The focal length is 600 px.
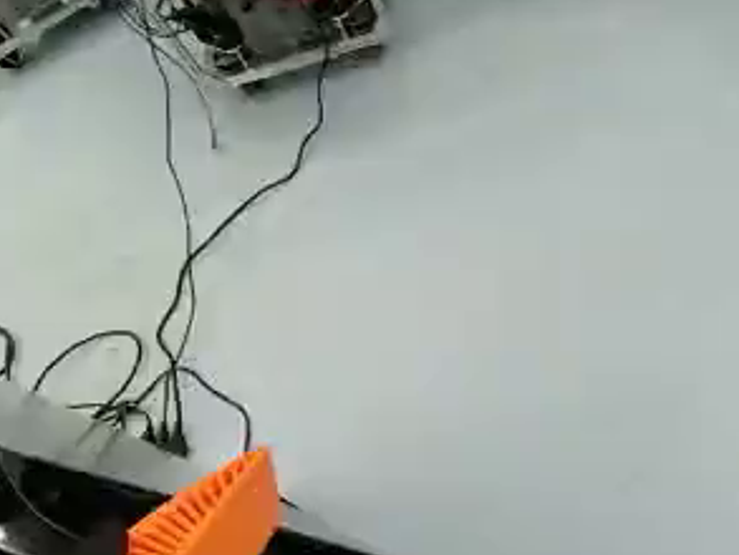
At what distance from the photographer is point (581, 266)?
1.13m

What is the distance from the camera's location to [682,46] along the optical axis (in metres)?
1.34

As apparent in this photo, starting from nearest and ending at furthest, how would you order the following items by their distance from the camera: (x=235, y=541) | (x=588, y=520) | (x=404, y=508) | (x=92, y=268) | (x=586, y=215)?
(x=235, y=541) < (x=588, y=520) < (x=404, y=508) < (x=586, y=215) < (x=92, y=268)

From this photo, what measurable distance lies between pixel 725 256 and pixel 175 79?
1.56m

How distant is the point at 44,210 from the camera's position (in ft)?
5.92

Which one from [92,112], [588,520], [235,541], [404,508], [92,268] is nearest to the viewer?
[235,541]

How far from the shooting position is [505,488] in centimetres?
95.6

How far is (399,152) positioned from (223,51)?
0.53 m

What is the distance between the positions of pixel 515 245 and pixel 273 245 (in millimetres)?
550

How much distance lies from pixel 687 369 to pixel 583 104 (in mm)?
689

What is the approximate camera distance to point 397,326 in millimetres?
1215

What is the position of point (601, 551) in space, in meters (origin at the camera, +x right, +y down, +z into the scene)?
(0.350, 0.422, 0.842)

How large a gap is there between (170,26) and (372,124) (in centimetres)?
75.0

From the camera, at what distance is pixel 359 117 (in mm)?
1581

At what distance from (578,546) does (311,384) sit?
1.934ft

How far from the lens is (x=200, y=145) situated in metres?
1.73

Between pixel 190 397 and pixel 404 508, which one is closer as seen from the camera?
pixel 404 508

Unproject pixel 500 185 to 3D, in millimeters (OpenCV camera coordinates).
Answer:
(286, -200, 1310)

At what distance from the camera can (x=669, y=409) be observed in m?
0.92

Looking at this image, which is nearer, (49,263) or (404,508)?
(404,508)

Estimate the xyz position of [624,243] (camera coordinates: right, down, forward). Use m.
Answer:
(0.496, -0.071, 1.120)

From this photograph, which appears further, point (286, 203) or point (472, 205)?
point (286, 203)

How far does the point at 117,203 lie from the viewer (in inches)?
67.64
